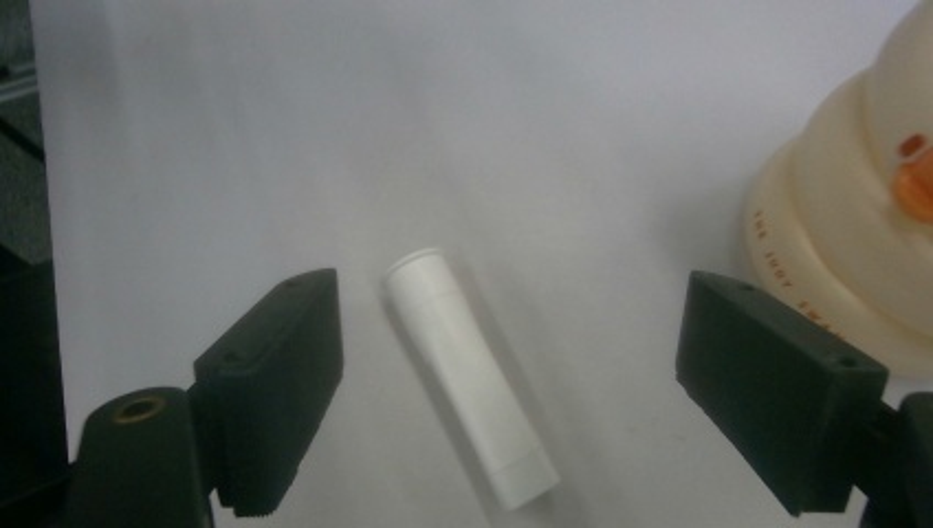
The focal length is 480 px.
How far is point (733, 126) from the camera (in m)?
0.22
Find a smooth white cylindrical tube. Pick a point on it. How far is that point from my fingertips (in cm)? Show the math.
Where the fingertips would meet: at (503, 291), depth ≈ 11.2 cm
Smooth white cylindrical tube: at (469, 375), depth ≈ 15.7 cm
Forward = object depth - fingertip depth = 15.7 - 11.2 = 4.5 cm
Right of the fingertips ≈ -0.7 cm
Down from the fingertips ≈ 3.0 cm
Straight-line distance = sqrt(forward^2 + right^2 + down^2) = sqrt(4.5^2 + (-0.7)^2 + 3.0^2) = 5.5 cm
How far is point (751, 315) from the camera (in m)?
0.08
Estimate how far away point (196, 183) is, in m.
0.21
